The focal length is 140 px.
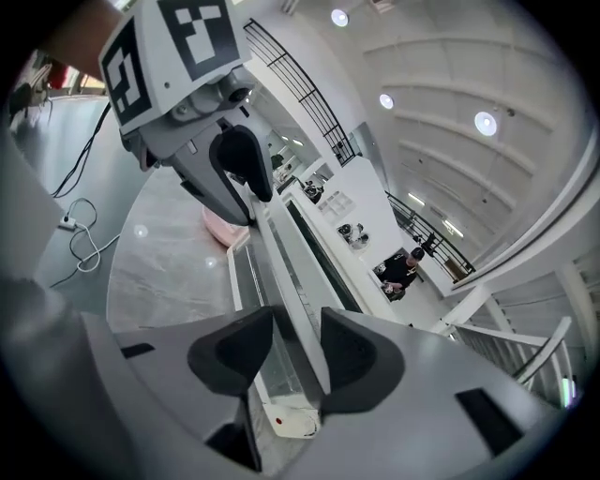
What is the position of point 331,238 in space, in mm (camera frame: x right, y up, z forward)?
(46, -1, 197)

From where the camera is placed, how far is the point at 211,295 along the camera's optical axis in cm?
26.1

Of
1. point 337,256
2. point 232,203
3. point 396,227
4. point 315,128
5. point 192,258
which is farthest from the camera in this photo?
point 315,128

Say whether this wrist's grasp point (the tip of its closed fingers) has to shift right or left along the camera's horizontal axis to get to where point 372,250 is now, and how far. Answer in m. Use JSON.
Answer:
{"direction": "right", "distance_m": 1.951}

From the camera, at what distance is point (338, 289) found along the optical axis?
165mm

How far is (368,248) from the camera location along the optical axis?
11.574 ft

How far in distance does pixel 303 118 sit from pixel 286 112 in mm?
570

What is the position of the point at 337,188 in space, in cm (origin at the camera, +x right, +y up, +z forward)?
(138.8, 174.5, 476.1)

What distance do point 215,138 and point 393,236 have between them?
4072mm

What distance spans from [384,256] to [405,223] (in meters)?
2.238

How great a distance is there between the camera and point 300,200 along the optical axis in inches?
10.16

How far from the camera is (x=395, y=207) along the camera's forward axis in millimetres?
4811

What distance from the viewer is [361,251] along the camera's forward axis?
360.9 cm

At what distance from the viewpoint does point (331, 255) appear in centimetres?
18.6

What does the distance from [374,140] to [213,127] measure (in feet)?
22.014

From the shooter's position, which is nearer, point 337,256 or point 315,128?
point 337,256

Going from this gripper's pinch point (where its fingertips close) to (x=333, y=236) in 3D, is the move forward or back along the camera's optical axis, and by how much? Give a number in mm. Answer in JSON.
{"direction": "forward", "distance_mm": 92}

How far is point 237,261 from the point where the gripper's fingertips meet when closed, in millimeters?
271

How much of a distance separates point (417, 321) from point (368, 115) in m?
7.580

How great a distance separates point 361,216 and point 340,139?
3223mm

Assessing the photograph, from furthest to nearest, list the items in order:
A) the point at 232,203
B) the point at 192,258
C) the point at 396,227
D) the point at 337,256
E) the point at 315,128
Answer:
the point at 315,128 → the point at 396,227 → the point at 192,258 → the point at 337,256 → the point at 232,203

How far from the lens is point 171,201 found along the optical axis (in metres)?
0.320

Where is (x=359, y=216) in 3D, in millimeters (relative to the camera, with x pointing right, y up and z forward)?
(1788, 650, 3948)

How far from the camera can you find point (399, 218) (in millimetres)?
4572

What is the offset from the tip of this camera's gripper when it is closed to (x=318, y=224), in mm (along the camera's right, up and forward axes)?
(37, 74, 111)

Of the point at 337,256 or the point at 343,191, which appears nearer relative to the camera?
the point at 337,256

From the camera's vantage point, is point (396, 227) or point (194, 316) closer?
point (194, 316)
